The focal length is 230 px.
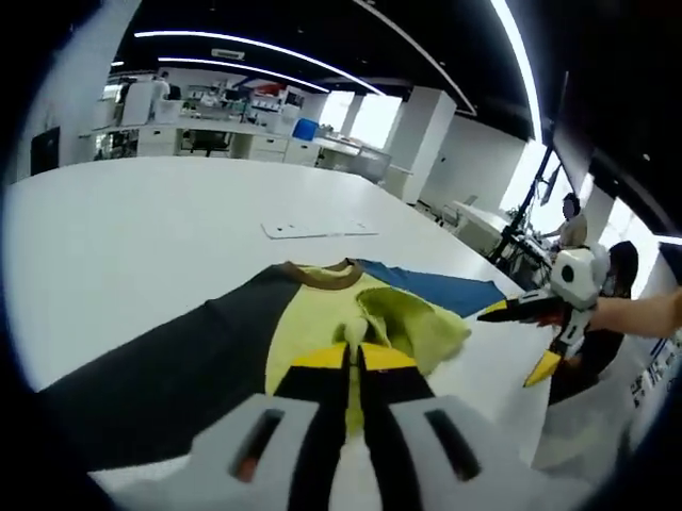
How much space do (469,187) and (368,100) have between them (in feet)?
12.638

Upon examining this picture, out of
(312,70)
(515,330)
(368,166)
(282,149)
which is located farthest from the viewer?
(312,70)

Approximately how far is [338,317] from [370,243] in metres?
0.268

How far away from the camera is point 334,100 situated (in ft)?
20.559

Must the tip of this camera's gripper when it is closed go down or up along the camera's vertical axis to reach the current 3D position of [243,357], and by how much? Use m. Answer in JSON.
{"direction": "down", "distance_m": 0.055}

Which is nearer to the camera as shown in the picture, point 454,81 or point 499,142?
point 454,81

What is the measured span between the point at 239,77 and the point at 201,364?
7421 millimetres

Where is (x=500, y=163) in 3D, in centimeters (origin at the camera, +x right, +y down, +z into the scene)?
(333.0, -193.4, 394.7)

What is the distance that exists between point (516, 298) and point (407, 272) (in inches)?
9.22

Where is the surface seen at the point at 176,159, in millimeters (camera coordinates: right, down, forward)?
(-639, -333, 588)

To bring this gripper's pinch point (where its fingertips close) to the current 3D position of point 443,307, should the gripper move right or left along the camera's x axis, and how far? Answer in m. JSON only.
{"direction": "right", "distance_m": 0.177}

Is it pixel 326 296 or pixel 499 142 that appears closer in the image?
pixel 326 296

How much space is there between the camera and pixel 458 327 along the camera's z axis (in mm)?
279

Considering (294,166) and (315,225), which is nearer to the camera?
(315,225)

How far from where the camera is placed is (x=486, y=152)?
4134 millimetres

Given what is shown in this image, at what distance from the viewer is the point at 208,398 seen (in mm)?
132

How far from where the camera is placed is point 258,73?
4.766 m

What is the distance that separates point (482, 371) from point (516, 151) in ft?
17.655

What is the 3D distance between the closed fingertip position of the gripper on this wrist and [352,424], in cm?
12.8

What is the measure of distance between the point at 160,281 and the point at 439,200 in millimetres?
5552

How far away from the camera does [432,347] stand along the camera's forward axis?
249 mm

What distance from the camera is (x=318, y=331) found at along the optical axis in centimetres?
25.0

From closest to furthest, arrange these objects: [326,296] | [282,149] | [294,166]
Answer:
[326,296] → [294,166] → [282,149]

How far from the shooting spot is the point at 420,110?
388.1 centimetres

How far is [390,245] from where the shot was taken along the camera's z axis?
54.6cm

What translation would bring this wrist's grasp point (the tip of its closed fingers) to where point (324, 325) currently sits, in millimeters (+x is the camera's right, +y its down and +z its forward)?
(-30, 41, 138)

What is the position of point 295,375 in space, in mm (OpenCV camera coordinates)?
(-22, 49, 76)
